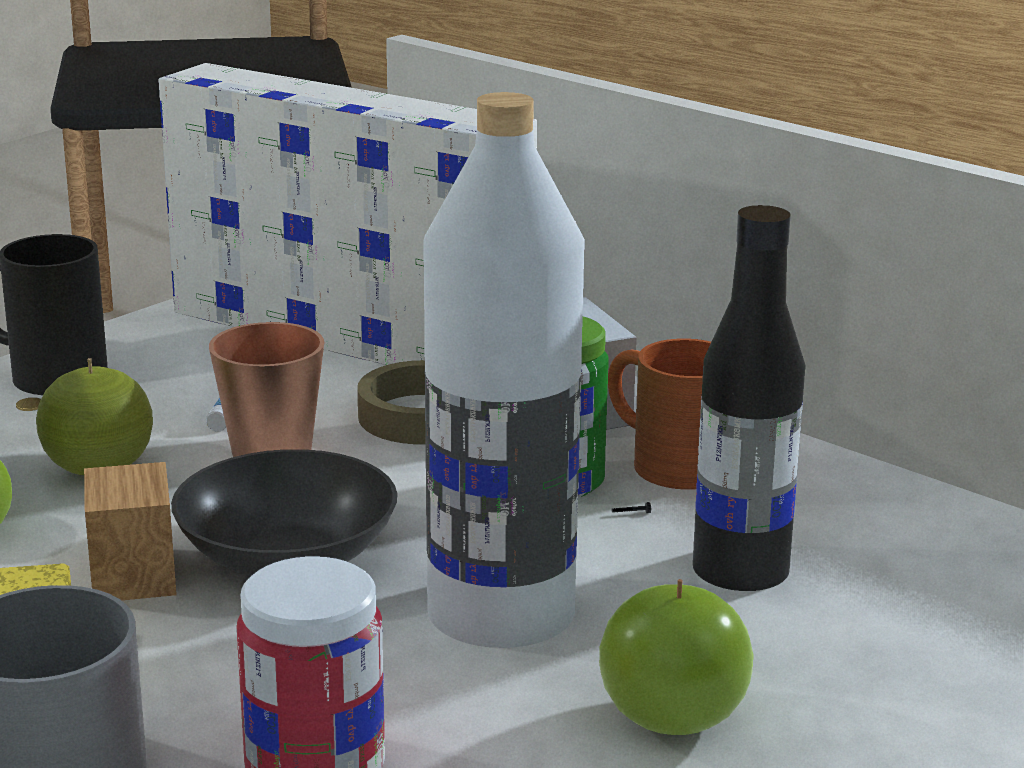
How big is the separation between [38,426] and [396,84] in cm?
58.7

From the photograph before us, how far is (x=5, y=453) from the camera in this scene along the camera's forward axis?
131.4cm

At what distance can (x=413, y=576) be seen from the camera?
3.814 feet

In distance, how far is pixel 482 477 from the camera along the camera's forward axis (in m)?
1.045

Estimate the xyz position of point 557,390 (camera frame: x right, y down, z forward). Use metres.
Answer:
(0.025, 0.004, 1.035)

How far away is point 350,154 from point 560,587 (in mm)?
453

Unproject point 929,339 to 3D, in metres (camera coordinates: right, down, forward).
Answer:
(0.313, -0.033, 1.421)

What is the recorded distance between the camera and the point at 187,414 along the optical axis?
137.6cm

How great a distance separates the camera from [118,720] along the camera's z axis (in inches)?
36.78

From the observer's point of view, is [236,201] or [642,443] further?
[236,201]

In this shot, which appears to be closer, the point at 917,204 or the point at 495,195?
the point at 495,195

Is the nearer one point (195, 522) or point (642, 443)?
point (195, 522)

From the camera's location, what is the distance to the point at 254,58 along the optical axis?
2982mm

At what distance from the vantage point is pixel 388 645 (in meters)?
1.089

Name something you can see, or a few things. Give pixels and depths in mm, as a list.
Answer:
- box (306,203): 1445 mm

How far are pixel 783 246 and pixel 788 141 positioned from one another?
0.391 m

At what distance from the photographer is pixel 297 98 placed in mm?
1427

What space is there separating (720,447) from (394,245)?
391 mm
